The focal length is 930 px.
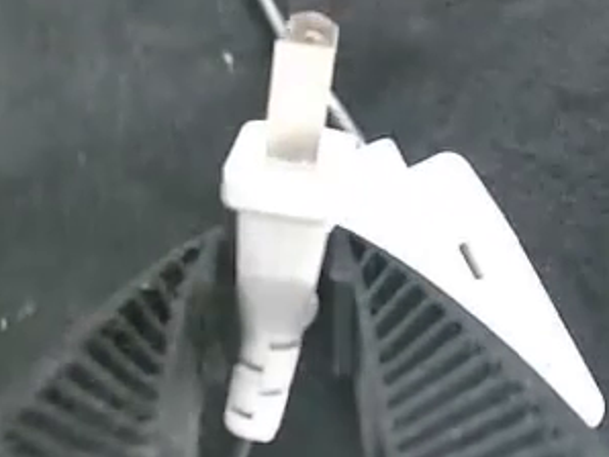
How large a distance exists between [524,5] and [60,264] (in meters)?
0.100

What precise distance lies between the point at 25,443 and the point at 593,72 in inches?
5.01

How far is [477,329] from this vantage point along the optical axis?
0.108m

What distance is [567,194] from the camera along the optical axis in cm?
17.3

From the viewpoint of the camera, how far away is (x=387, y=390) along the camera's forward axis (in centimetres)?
10.2

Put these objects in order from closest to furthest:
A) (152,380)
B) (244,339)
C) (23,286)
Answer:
(152,380)
(244,339)
(23,286)

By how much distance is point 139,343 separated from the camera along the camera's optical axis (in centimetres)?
10.6

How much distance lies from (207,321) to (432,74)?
0.250 feet

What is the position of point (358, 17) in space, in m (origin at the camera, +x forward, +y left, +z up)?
(0.175, -0.010, 0.041)

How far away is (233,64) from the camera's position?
173 mm

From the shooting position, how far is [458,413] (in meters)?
0.096

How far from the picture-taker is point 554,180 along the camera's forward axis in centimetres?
17.3

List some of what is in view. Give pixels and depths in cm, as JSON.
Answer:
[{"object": "plug", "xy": [278, 196], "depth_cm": 11.8}]

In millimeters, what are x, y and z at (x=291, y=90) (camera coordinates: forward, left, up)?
(112, 2, 17)

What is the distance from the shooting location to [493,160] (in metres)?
0.173

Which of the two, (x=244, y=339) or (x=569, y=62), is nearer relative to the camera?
(x=244, y=339)

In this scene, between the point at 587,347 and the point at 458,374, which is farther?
the point at 587,347

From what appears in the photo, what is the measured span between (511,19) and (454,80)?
17mm
